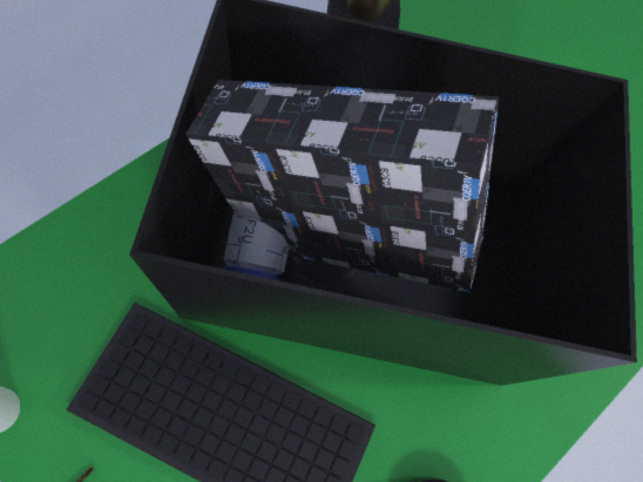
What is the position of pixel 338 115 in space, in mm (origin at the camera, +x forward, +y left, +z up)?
(344, -11, 87)

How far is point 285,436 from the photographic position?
0.51 meters

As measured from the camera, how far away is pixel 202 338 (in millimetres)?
534

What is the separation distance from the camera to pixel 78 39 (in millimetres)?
1592

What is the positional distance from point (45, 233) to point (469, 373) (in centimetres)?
51.6

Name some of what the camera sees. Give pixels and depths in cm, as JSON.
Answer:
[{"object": "box", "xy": [357, 172], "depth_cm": 34.0}, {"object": "keyboard", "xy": [225, 422], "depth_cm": 50.2}]

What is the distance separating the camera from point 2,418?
1.524 feet

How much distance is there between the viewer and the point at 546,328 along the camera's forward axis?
1.602ft

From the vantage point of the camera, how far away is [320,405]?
1.712 feet

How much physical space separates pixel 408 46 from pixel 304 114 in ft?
0.56

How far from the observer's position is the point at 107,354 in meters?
0.52

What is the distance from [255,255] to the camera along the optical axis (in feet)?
1.47

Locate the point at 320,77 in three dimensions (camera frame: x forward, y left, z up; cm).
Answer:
(52.2, 0.2, 17.2)
